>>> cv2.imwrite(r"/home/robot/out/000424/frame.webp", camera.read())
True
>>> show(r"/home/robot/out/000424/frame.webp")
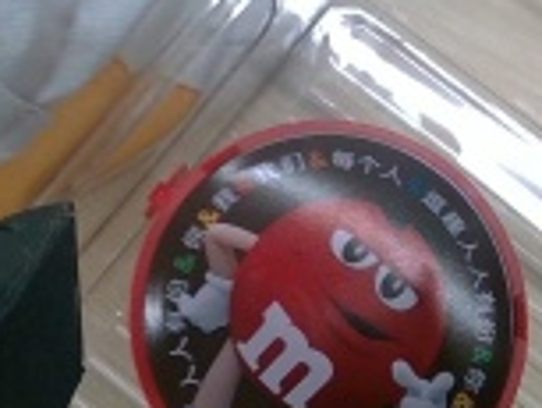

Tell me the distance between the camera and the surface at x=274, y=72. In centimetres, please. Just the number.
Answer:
21.4
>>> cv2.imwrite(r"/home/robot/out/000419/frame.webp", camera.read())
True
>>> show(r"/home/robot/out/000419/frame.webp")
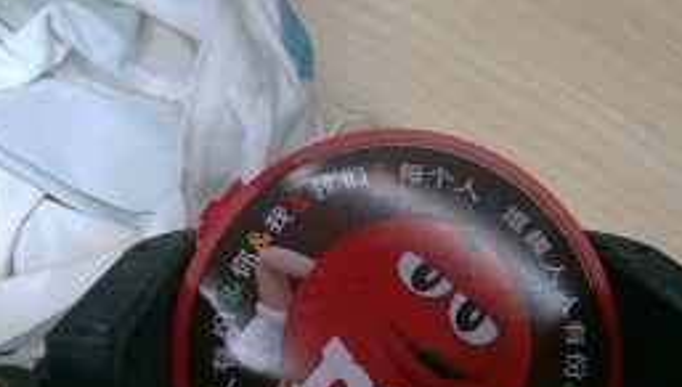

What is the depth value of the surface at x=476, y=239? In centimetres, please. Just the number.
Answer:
7.6
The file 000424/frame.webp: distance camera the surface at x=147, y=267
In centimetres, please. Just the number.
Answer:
12.4
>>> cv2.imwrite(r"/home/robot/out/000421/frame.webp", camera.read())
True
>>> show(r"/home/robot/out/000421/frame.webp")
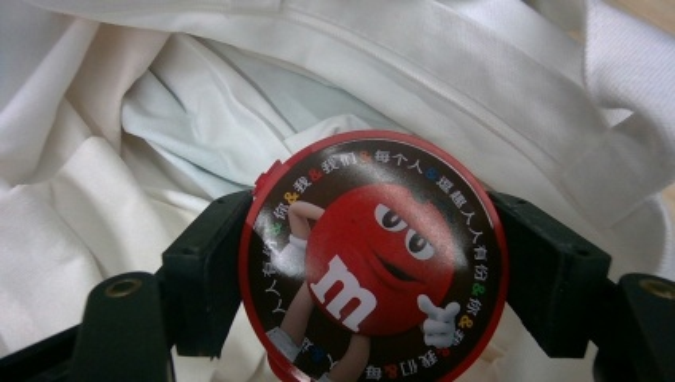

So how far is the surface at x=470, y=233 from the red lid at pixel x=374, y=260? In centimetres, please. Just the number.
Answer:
2.2
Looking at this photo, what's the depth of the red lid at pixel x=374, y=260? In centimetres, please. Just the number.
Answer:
7.5
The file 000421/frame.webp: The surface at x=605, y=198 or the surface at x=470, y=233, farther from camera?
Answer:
surface at x=605, y=198
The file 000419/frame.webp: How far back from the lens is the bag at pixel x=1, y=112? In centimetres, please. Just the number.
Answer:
28.5
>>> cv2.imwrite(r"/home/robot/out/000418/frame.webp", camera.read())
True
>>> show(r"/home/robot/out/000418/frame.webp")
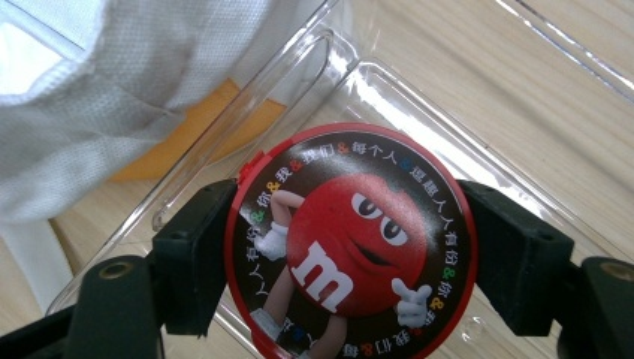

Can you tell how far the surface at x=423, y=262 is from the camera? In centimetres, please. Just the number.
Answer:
7.1
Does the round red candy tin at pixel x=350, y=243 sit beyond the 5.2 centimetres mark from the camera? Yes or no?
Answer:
yes
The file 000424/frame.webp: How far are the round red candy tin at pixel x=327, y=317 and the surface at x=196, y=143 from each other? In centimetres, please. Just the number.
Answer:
9.7
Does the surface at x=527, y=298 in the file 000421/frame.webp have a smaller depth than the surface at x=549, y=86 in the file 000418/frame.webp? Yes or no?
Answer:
yes
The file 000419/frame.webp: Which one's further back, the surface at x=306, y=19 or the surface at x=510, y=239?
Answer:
surface at x=306, y=19
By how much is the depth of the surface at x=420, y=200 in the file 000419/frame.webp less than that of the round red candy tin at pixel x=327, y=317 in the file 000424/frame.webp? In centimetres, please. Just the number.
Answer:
4.5
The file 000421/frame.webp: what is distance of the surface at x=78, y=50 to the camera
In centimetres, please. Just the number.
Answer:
16.9
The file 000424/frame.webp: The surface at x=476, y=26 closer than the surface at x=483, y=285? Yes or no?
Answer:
no
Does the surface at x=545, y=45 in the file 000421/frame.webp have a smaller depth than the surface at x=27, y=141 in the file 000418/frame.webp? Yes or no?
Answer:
no
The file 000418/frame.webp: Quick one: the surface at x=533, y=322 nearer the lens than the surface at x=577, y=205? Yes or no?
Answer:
yes
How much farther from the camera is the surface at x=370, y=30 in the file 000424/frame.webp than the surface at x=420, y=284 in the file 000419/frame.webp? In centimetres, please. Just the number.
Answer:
14.3
